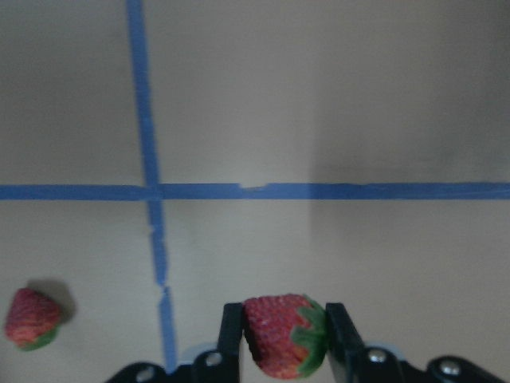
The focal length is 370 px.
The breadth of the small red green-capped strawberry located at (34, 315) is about 32 millimeters.
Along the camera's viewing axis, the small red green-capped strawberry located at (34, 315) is 239 millimeters out.
